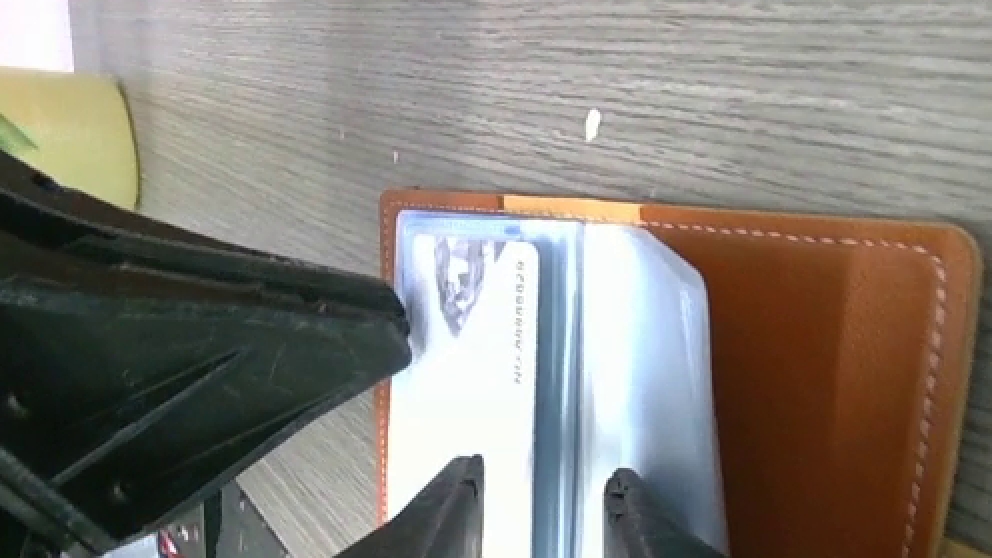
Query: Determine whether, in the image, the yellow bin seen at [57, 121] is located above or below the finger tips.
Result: above
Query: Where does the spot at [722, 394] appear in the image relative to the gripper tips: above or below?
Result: above
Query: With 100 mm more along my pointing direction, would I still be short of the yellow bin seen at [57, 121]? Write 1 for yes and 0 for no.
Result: 1
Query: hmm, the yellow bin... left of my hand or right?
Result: left
